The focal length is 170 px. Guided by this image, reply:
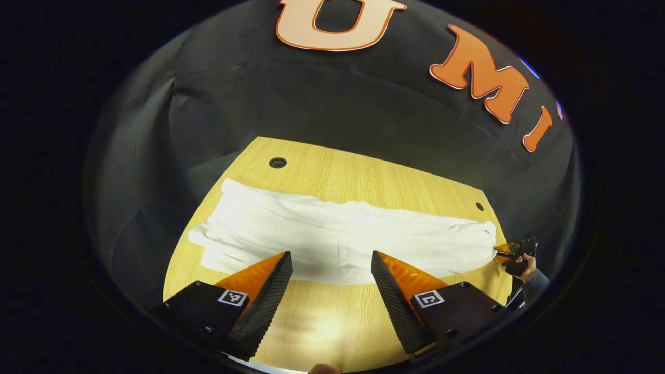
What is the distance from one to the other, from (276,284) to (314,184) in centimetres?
35.4

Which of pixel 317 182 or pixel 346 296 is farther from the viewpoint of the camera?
pixel 317 182

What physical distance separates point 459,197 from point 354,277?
560 millimetres

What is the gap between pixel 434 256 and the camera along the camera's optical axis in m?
0.320

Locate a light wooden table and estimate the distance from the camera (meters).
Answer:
(358, 176), 0.494 meters

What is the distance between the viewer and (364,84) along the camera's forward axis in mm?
319

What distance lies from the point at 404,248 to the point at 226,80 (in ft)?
2.154

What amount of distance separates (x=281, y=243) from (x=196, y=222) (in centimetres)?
22.2

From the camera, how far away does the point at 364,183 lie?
1.574 ft

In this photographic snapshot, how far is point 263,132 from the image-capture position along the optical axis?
465mm

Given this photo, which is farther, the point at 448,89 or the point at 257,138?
the point at 257,138

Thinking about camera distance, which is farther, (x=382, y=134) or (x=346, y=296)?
(x=382, y=134)

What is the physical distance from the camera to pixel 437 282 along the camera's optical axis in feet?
0.261

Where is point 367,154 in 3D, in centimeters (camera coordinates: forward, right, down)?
(53.5, 12.2, -13.6)

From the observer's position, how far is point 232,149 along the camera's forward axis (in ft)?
1.535

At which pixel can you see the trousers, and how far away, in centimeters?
[343, 236], 33.5 centimeters

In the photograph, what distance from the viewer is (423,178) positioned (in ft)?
1.821

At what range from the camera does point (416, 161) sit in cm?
53.7

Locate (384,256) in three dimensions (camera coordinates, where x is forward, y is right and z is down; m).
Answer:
(0.132, 0.047, 0.068)

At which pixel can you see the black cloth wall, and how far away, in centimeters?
[291, 98], 36.8 centimeters
